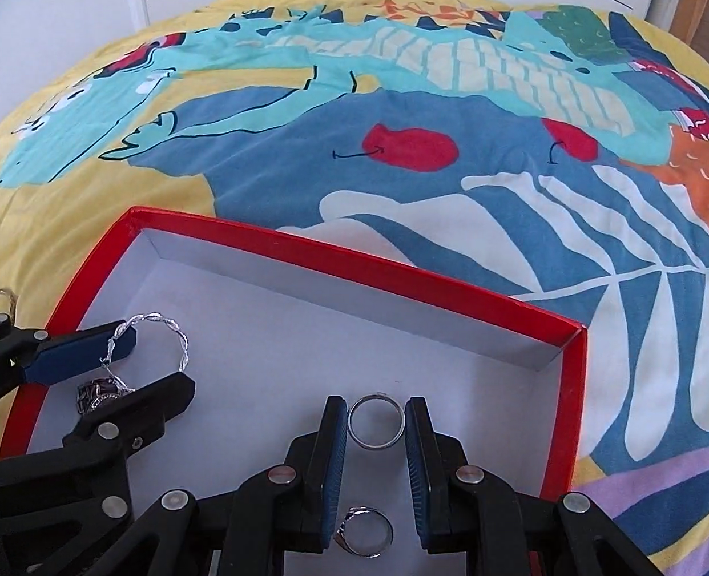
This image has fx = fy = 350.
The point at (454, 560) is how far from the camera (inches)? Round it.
I'd estimate 4 in.

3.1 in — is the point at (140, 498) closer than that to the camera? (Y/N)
N

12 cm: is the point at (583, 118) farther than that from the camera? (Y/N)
Y

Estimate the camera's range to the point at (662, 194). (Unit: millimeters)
Maybe 198 mm.

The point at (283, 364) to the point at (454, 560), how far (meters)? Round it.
About 0.10 m apart.

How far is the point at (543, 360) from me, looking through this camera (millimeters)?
Estimated at 116 mm.

